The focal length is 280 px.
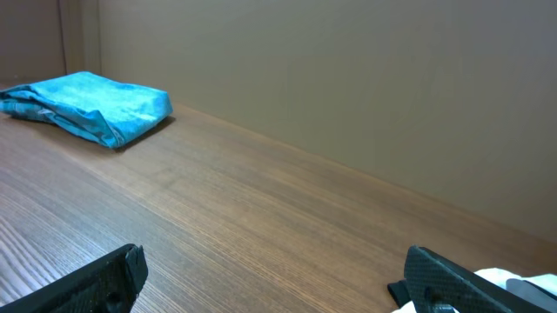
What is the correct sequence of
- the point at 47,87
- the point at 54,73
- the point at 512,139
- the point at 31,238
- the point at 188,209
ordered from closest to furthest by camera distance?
the point at 31,238
the point at 188,209
the point at 512,139
the point at 47,87
the point at 54,73

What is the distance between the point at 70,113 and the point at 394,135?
1.982 feet

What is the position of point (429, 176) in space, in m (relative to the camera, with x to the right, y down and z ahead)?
(0.302, 0.041, 0.553)

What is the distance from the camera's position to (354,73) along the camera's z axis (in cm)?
55.6

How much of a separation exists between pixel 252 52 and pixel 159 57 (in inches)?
12.47

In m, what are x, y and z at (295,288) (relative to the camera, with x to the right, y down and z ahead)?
(0.022, 0.147, 0.311)

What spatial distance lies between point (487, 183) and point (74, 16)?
1134mm

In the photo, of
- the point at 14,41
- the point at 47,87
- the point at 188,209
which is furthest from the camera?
the point at 14,41

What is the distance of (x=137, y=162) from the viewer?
48.8 cm

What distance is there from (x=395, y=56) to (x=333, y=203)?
11.34 inches

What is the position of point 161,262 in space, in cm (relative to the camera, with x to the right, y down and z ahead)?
(-12.6, 11.8, 31.0)

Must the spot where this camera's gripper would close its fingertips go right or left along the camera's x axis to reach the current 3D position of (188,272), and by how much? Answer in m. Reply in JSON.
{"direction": "left", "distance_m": 0.095}

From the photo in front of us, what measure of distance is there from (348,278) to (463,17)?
43.8cm

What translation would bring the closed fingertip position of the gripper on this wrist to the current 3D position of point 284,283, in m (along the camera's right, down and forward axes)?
(0.009, 0.109, 0.220)

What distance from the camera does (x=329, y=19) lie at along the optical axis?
545 millimetres

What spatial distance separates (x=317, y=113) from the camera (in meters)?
0.623

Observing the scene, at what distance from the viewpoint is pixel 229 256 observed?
0.335 meters

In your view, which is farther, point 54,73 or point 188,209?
point 54,73

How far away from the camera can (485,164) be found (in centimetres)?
50.0

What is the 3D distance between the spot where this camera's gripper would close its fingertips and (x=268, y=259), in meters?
0.264

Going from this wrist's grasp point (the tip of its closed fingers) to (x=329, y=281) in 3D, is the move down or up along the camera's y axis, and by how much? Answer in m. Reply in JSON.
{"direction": "down", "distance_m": 0.112}

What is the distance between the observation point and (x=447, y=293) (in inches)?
2.93

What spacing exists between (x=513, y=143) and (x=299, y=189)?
0.366m

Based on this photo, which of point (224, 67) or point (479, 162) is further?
point (224, 67)

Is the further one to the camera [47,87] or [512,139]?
[47,87]

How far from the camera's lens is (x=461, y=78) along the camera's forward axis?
1.556 feet

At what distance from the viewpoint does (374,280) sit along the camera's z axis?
34.3 centimetres
